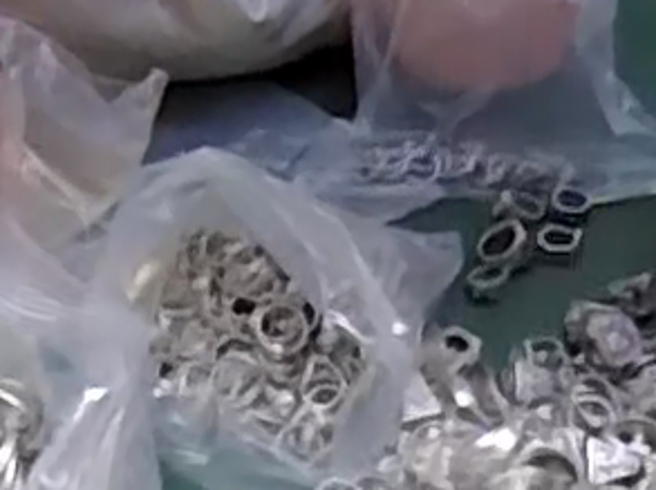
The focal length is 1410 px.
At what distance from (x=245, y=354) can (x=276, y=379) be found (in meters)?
0.02

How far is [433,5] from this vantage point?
81.5 cm

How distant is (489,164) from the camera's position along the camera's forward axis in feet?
2.60

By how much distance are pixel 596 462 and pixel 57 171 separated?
35.4 centimetres

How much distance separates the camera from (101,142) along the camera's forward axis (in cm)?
76.8

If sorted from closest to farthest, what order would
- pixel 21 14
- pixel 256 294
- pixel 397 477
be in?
pixel 397 477 → pixel 256 294 → pixel 21 14

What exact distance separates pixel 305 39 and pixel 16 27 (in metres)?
0.17

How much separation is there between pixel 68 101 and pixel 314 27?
161mm

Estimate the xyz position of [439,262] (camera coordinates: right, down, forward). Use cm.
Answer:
(5.7, 0.9, 71.9)

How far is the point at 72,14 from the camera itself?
79.4 cm

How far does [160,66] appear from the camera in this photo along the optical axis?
82.2 centimetres

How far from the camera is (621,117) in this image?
0.73 meters

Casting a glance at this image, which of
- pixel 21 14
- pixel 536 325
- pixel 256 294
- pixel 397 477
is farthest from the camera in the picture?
pixel 21 14

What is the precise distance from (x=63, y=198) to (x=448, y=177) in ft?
0.69

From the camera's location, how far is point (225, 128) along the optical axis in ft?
2.77

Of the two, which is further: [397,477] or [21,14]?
[21,14]

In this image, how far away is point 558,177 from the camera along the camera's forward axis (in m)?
0.79

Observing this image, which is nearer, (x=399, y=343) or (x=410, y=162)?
(x=399, y=343)

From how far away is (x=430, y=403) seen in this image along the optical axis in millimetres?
589

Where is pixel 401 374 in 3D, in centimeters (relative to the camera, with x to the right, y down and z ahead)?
(2.9, 5.2, 56.2)

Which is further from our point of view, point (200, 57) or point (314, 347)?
point (200, 57)

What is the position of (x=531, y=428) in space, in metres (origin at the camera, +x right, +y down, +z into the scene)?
(0.076, 0.068, 0.526)

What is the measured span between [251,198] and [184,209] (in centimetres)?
2.7
